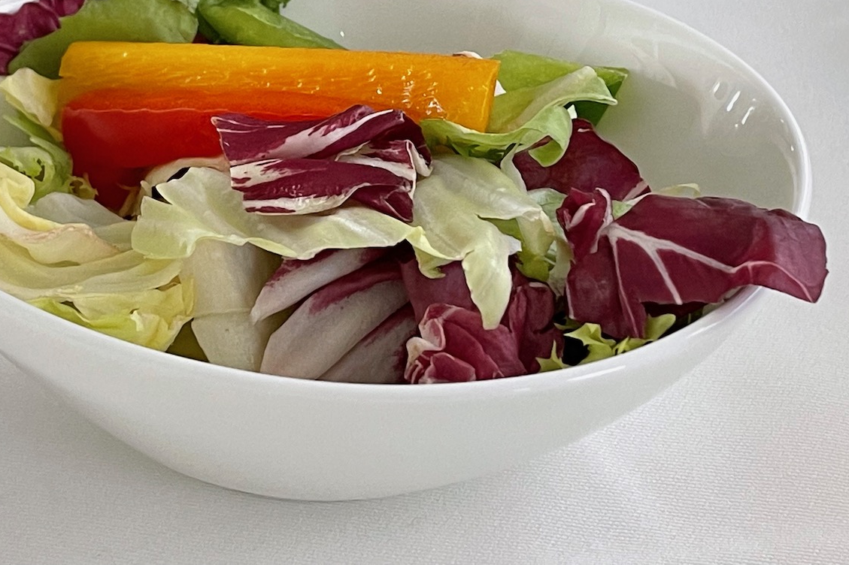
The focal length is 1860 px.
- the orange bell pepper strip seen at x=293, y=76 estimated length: 0.07 m
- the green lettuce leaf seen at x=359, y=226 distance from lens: 0.27 m
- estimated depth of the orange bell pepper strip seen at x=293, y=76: 0.32 m
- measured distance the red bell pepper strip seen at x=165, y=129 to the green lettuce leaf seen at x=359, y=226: 0.05 m
